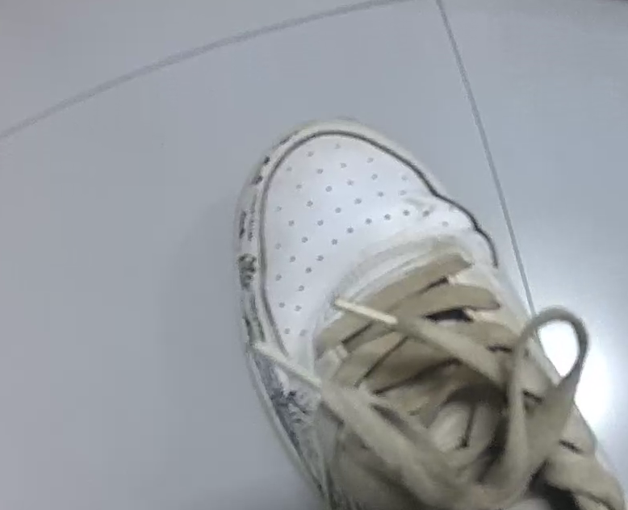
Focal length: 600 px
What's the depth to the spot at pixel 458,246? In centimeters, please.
18.0
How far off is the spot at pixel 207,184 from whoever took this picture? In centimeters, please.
30.0
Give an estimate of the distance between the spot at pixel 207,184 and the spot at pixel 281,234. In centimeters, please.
11.2
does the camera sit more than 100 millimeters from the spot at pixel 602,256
Yes
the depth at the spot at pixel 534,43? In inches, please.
11.5
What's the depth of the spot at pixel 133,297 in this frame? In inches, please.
11.4
